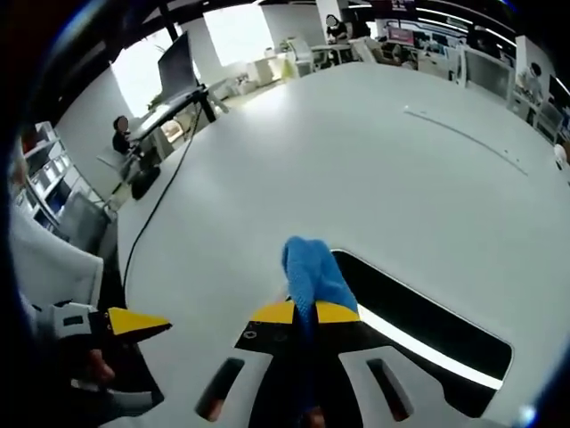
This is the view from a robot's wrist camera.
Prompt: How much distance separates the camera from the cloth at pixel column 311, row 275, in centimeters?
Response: ~11.5 cm

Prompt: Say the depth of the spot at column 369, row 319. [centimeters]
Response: ~11.7 cm

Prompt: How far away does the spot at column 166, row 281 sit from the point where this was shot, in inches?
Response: ~7.0 in

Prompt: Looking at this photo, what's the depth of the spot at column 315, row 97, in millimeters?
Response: ~390 mm

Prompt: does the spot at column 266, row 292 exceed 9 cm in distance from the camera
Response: yep

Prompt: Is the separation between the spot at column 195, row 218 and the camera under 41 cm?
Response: yep

